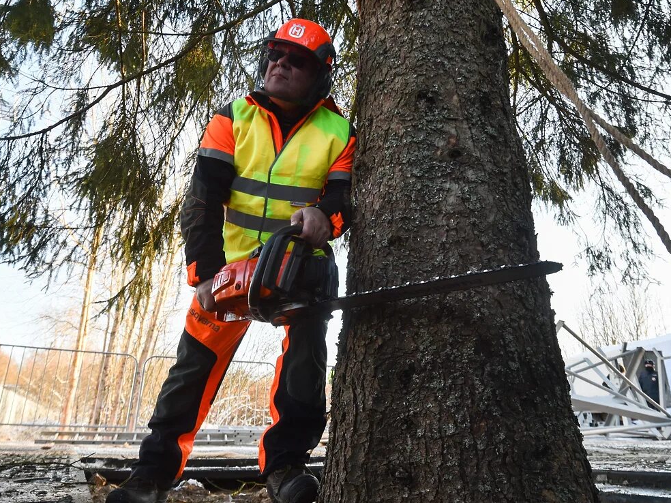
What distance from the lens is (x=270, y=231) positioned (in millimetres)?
1999

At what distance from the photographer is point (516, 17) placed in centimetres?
141

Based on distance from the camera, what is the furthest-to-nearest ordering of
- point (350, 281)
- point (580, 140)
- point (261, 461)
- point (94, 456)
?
point (580, 140) → point (94, 456) → point (261, 461) → point (350, 281)

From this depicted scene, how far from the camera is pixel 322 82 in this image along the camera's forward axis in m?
2.13

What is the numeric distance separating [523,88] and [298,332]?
9.75 ft

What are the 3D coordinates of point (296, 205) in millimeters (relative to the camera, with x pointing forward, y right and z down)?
(1974, -127, -158)

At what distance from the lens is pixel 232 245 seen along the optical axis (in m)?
2.05

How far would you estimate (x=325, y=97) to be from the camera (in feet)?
7.10

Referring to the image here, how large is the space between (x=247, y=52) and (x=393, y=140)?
2555mm

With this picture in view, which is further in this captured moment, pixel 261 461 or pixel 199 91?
pixel 199 91

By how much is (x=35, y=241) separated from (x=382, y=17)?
2489mm

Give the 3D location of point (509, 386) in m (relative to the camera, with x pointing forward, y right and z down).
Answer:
(1.30, 0.39, 0.30)

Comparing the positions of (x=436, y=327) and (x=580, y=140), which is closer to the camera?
(x=436, y=327)

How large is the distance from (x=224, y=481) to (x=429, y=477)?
1.53m

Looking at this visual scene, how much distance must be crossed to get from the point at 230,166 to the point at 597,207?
132 inches

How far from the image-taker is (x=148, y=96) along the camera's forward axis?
369 cm

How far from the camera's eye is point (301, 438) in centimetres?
196

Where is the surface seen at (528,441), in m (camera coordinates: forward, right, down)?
(1.25, 0.42, 0.41)

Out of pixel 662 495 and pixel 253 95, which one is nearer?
pixel 662 495

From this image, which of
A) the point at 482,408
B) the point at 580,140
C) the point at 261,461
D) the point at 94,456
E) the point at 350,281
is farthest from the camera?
the point at 580,140

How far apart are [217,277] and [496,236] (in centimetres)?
85

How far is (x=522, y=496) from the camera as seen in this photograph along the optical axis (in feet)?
3.91

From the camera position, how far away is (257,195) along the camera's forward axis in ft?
6.60
